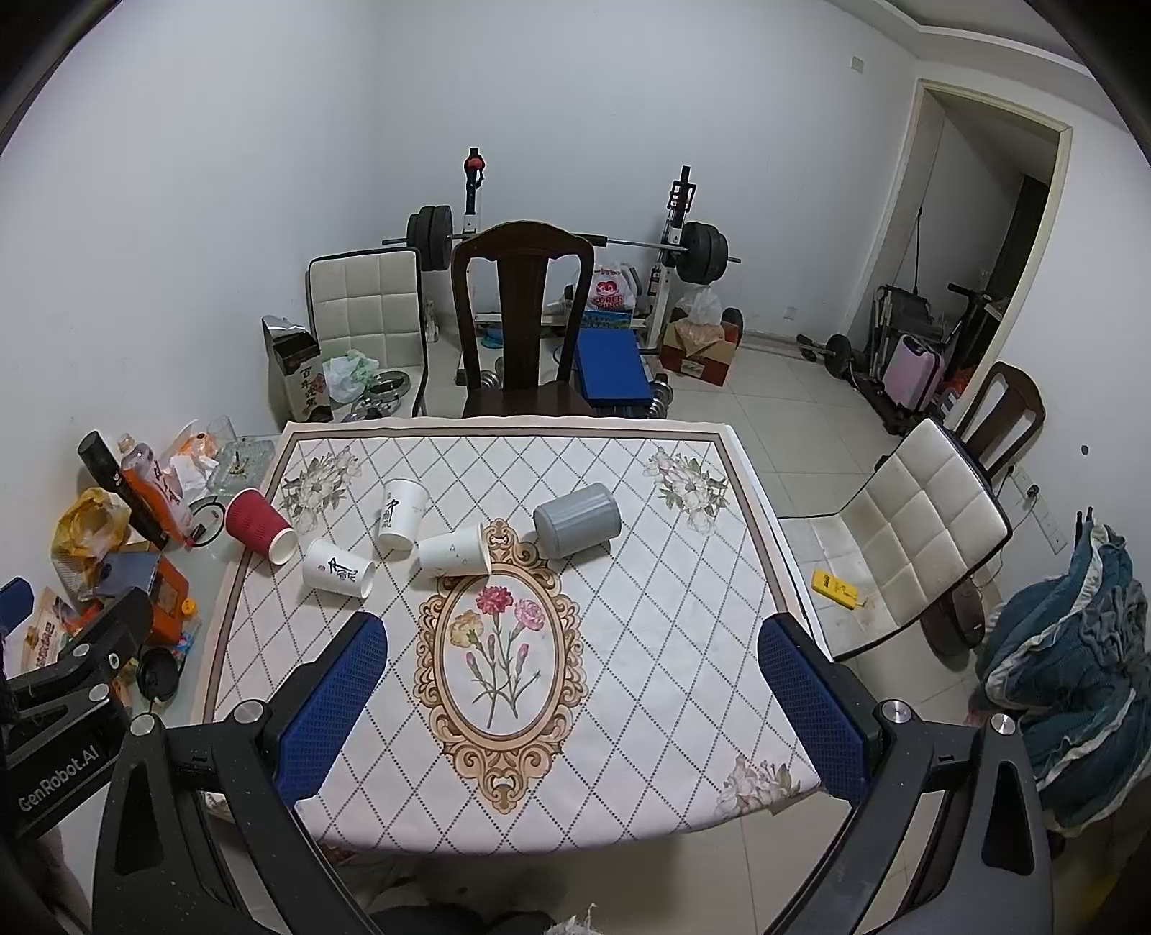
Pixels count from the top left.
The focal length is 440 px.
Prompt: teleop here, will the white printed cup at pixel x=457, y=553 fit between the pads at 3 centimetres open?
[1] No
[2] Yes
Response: [1] No

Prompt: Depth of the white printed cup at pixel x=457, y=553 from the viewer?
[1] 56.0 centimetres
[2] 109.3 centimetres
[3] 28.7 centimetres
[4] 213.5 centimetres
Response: [1] 56.0 centimetres

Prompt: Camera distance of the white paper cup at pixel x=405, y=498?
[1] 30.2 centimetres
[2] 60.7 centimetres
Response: [2] 60.7 centimetres

